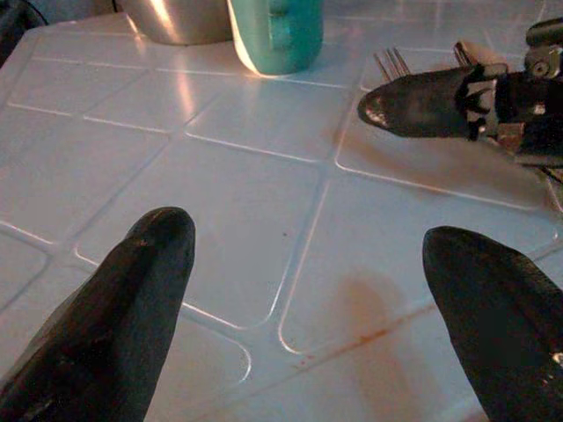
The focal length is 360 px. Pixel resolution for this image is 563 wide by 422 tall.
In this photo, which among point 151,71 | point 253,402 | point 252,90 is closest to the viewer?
point 253,402

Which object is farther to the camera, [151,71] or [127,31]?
[127,31]

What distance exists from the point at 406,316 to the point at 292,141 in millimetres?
131

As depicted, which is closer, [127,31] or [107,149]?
[107,149]

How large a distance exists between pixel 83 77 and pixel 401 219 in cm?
34.2

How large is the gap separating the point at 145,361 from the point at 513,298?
0.07 m

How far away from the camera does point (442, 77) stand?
6.62 inches

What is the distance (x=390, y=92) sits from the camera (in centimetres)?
18.6

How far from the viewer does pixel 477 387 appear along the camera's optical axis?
75 mm

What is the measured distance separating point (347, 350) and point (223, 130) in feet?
0.56

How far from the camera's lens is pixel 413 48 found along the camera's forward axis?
329 millimetres

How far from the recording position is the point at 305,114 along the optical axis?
0.25 metres

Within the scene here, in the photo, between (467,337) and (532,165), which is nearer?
(467,337)

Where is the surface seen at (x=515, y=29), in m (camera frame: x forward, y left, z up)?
(0.351, -0.229, 0.180)

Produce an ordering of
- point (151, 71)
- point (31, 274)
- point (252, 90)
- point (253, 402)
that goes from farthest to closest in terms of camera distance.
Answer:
1. point (151, 71)
2. point (252, 90)
3. point (31, 274)
4. point (253, 402)

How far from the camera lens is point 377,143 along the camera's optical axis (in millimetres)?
212

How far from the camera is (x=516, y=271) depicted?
0.07 metres

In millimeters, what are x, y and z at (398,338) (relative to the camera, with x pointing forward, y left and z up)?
(122, -39, -44)

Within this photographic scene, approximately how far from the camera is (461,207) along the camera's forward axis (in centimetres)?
16.6

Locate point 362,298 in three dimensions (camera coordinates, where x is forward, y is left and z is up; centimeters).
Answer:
(13.5, -3.0, -3.3)

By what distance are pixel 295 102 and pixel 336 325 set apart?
0.18m

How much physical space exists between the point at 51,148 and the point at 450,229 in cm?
26.1

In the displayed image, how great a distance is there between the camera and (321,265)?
0.15 meters
